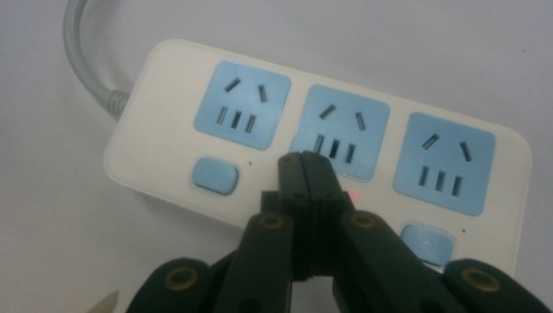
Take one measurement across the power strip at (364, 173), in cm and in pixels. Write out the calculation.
True size: about 16.4 cm
Edge pixels: (125, 110), (522, 216)
Size in pixels = sqrt((522 - 125)^2 + (216 - 110)^2) = 411 px
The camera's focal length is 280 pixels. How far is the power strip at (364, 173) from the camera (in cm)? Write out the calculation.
Distance = focal length * true size / size in pixels = 280 * 16.4 / 411 = 11.2 cm
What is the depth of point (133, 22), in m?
0.17
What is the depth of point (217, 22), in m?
0.16
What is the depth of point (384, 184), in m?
0.11
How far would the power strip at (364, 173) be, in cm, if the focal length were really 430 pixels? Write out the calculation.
Distance = focal length * true size / size in pixels = 430 * 16.4 / 411 = 17.2 cm
